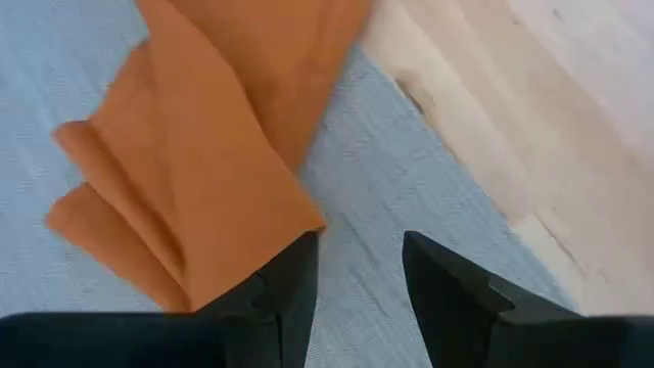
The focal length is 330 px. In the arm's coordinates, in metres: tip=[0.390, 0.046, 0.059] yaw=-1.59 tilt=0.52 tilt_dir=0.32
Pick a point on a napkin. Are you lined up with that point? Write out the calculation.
Napkin: at (205, 153)
Where the gripper would land: (372, 237)
Offset right in the image ≈ -0.080 m
Offset up in the image ≈ 0.041 m
Image right, in the arm's axes = (cos(yaw), sin(yaw)) = (cos(-1.59), sin(-1.59)) = (-0.019, -1.000)
Image up, in the arm's axes = (-sin(yaw), cos(yaw)) = (1.000, -0.019)
Move = offset right × image right + offset up × image up = -0.080 × (-0.019, -1.000) + 0.041 × (1.000, -0.019) = (0.043, 0.079) m
Target = tip + move = (0.390, 0.046) + (0.043, 0.079) = (0.433, 0.125) m
Distance to move = √(0.043² + 0.079²) = 0.090 m
Lined up (within 0.02 m)? 0.090 ≥ 0.02, so no
